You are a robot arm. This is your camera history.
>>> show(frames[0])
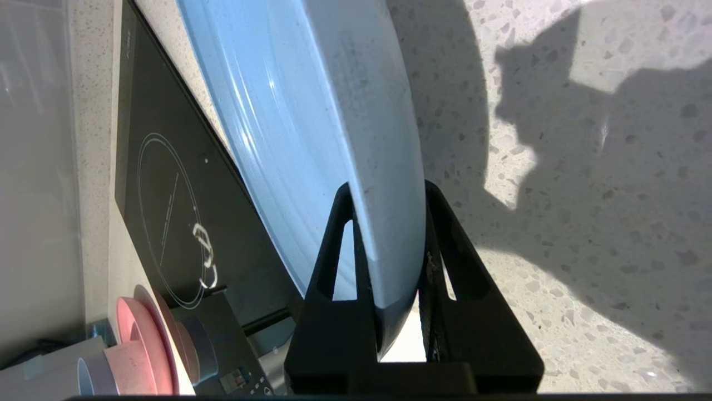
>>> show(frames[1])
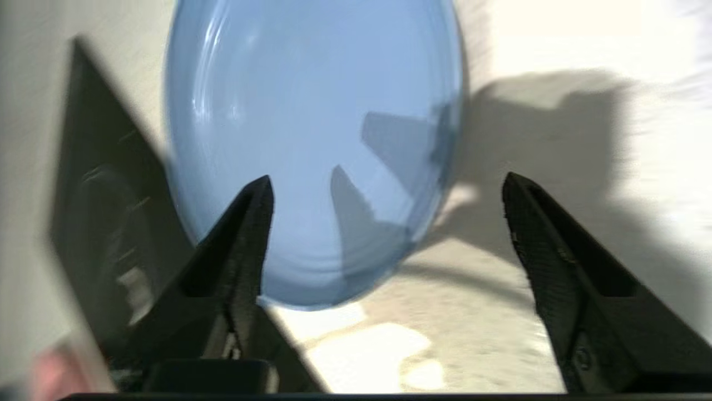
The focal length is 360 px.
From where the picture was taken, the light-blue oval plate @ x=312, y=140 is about 0.203 m away.
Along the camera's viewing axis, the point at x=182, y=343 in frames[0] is 0.461 m out.
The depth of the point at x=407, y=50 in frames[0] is 0.163 m.
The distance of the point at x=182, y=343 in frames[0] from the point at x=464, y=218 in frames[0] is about 0.440 m.
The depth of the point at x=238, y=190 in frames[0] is 0.279 m.
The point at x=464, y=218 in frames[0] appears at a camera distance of 0.154 m.
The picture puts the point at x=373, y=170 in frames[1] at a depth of 0.182 m.
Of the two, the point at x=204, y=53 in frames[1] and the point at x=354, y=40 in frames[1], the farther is the point at x=204, y=53 in frames[1].
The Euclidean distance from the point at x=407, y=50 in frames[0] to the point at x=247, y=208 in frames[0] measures 0.169 m.
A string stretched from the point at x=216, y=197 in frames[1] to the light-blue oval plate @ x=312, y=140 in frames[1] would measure 0.091 m.
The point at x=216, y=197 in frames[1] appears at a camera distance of 0.249 m.
